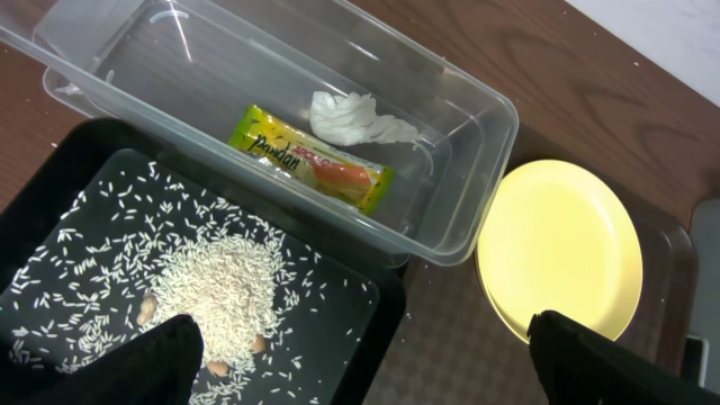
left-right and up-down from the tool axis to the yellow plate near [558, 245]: right 197 mm / down 128 mm
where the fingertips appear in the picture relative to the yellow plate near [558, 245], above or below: below
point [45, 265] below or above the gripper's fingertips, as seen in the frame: above
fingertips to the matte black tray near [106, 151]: 283 mm
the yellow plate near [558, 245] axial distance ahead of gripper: 240 mm
